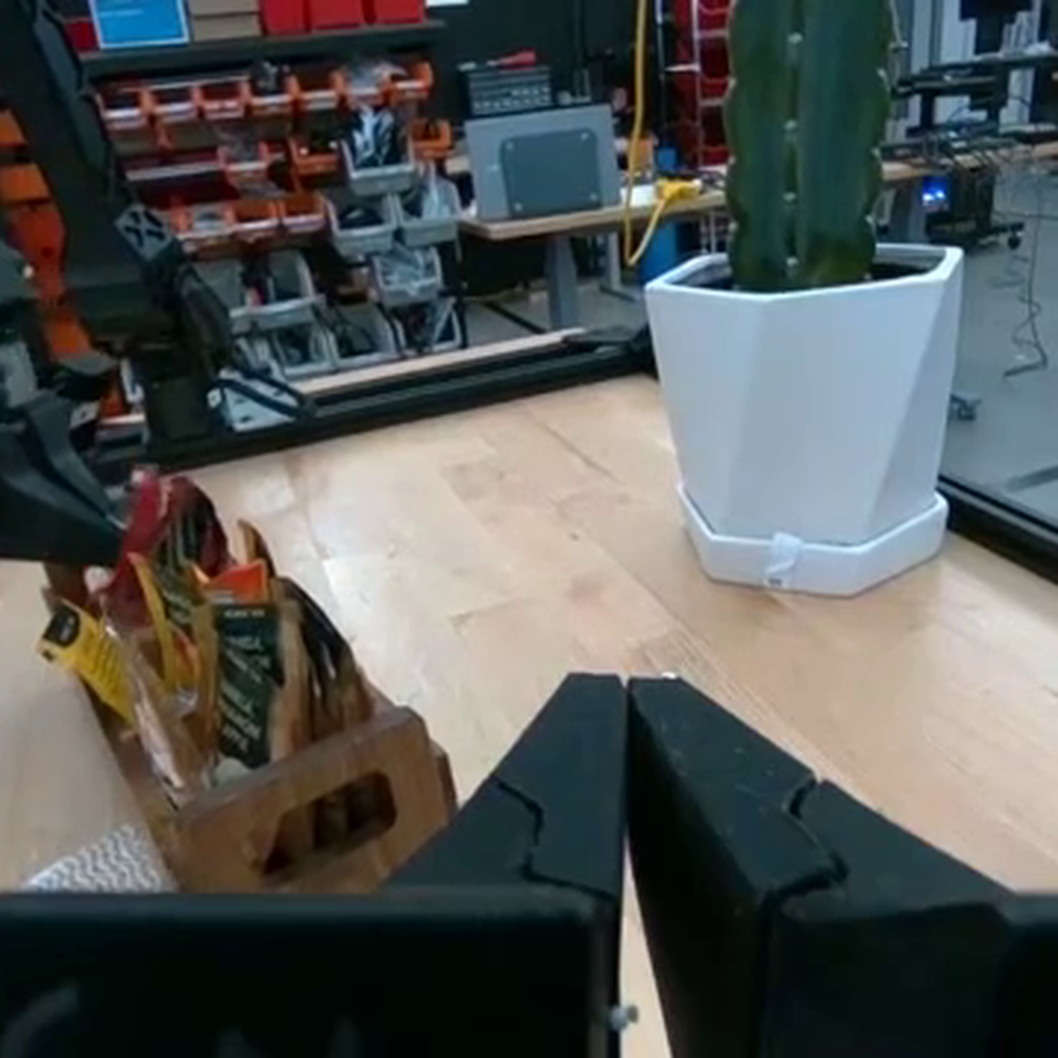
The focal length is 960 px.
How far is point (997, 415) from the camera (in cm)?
298.4
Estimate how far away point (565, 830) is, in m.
0.066
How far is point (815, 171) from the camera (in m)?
0.398
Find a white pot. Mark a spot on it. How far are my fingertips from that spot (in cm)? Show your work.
Where the fingertips would meet: pixel (620, 700), depth: about 10.9 cm
White pot: pixel (806, 377), depth: about 40.1 cm
Forward = object depth - fingertip depth = 40.1 - 10.9 = 29.2 cm
Right of the fingertips: about 10.7 cm
Down from the fingertips: about -8.6 cm
Distance = sqrt(forward^2 + right^2 + down^2) = sqrt(29.2^2 + 10.7^2 + (-8.6)^2) = 32.3 cm
